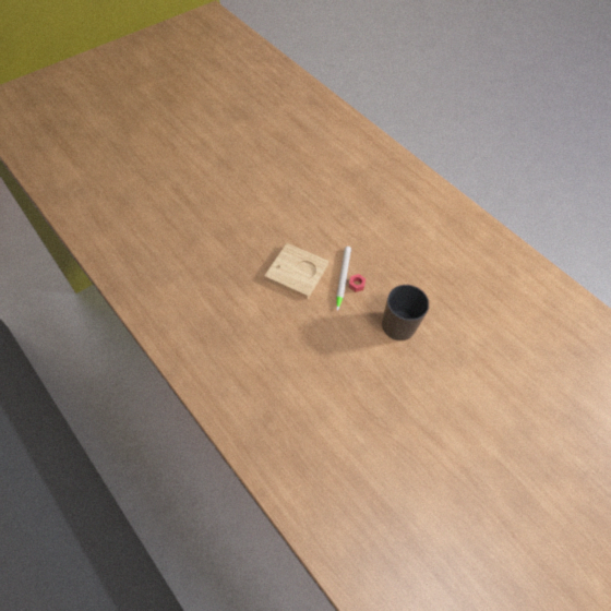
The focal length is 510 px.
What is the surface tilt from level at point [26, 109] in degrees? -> 0 degrees
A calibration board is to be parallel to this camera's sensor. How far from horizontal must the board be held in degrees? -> 31 degrees
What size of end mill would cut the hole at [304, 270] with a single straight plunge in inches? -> 1.6 in
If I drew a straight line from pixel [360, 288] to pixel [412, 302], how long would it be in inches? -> 3.6 in
